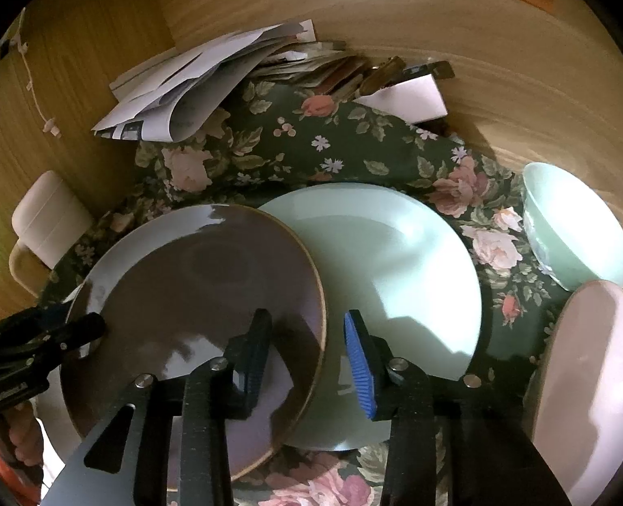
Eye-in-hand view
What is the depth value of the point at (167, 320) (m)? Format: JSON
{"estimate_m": 0.134}
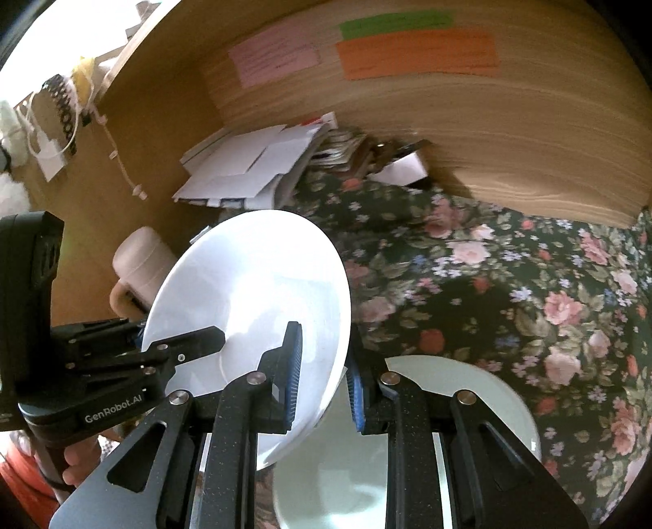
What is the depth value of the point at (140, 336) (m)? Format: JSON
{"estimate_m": 0.141}
